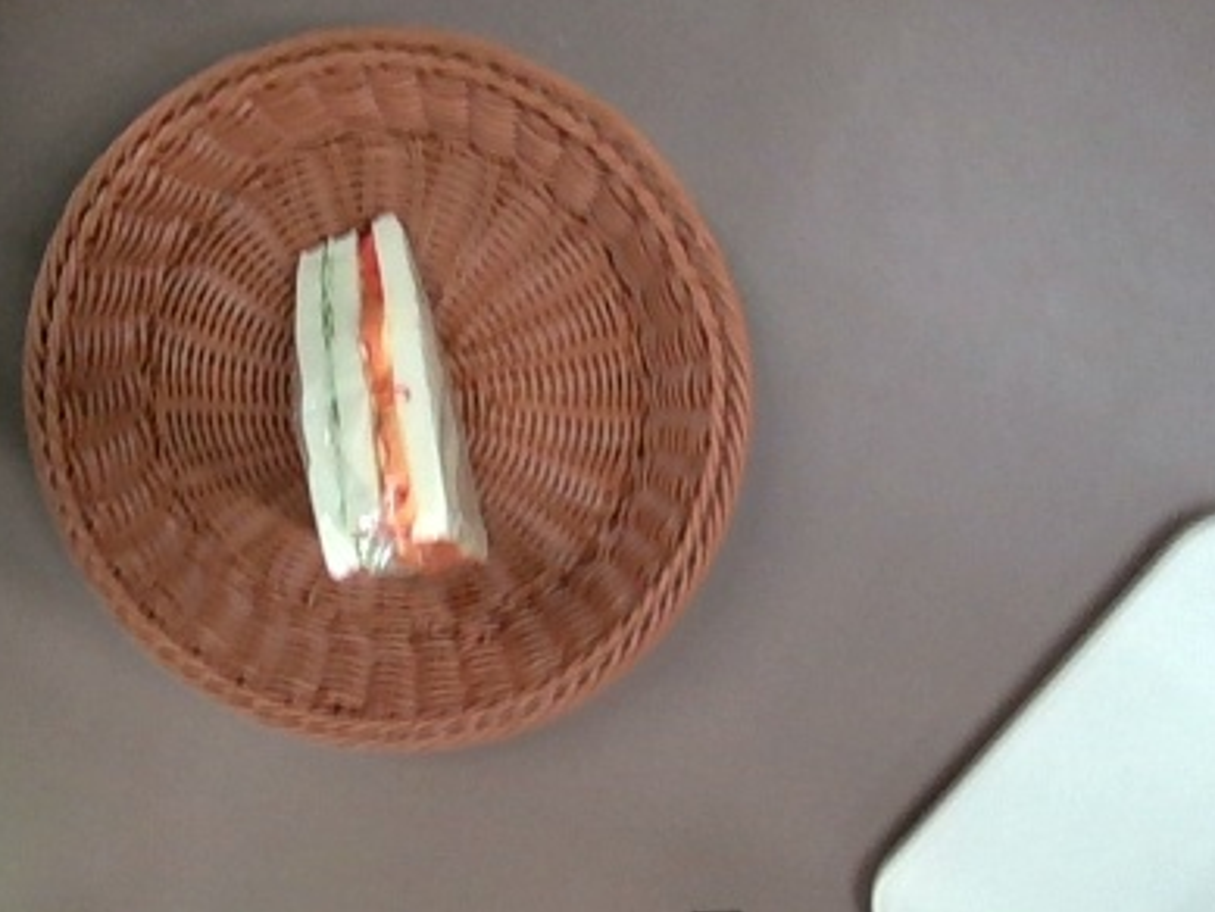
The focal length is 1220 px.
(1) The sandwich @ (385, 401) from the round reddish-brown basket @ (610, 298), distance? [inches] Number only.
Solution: 4.8
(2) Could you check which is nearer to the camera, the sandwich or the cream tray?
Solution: sandwich
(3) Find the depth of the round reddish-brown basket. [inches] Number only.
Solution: 20.4
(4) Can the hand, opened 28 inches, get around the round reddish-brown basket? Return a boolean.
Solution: true
